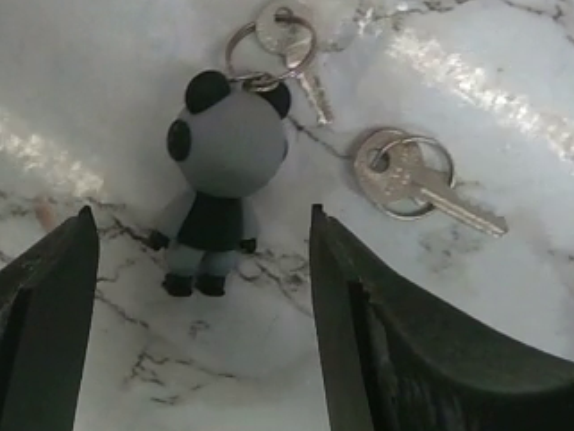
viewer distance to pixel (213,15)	0.172 meters
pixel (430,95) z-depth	0.182 meters
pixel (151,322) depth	0.191 meters
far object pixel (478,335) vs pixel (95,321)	Pixel (95,321)
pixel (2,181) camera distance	0.178 meters
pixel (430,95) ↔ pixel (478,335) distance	0.105 meters
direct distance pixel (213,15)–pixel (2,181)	0.070 meters
